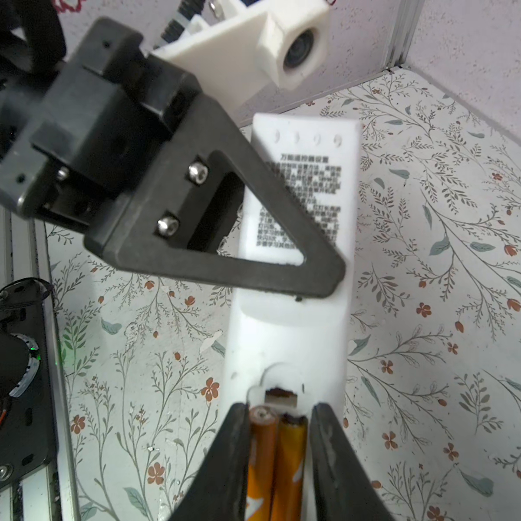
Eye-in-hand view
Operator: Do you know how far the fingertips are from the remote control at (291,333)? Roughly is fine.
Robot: About 3 centimetres
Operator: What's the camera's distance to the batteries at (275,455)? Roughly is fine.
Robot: About 10 centimetres
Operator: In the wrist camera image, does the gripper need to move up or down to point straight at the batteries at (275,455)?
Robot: Down
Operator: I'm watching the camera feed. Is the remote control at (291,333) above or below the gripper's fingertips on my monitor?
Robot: Above
